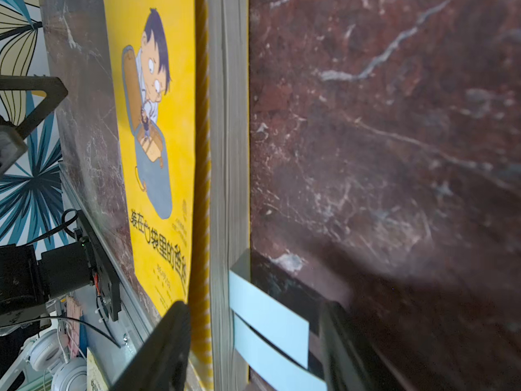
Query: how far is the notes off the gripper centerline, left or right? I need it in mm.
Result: About 6mm to the right.
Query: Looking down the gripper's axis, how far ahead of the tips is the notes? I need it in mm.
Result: About 14mm, forward only.
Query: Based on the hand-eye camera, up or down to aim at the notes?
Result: The gripper should go down.
